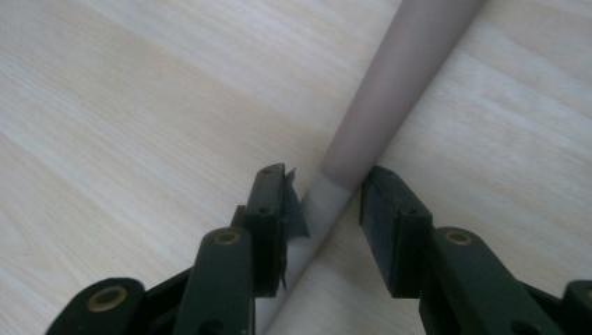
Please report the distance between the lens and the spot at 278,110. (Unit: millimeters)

Approximately 119mm.

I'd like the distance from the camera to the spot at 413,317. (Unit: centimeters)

Roughly 10.9cm.

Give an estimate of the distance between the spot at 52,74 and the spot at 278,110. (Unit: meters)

Just about 0.120m.

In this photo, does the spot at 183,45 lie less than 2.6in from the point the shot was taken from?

Nope

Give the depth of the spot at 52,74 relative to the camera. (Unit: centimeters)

The camera is 14.9cm from the spot at 52,74.

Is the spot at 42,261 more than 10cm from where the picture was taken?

Yep

